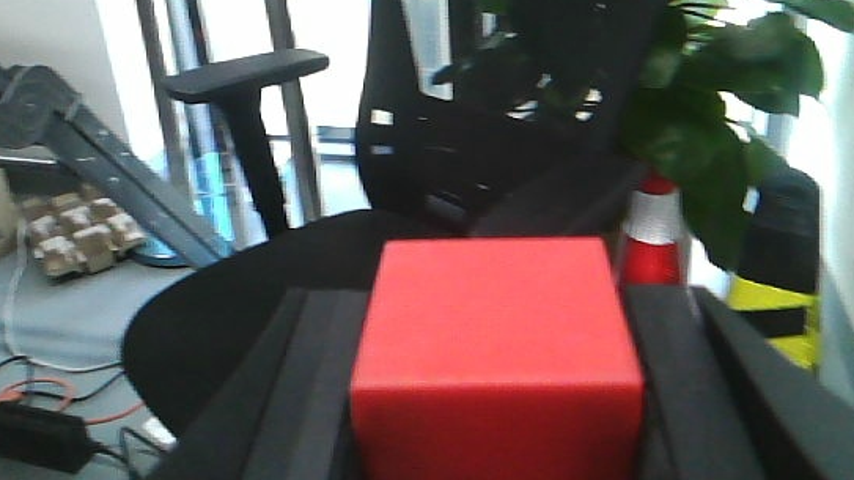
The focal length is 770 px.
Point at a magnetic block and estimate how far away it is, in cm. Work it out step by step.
Location: (496, 392)
Endpoints: (351, 384), (644, 384)
Apparent size = 644 - 351 = 293 px
Physical size: about 3.0 cm
Distance from the camera = focal length * physical size / apparent size = 770 * 3.0 / 293 = 7.9 cm
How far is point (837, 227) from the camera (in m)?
1.491
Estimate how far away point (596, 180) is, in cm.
75.1
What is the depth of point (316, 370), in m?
0.085
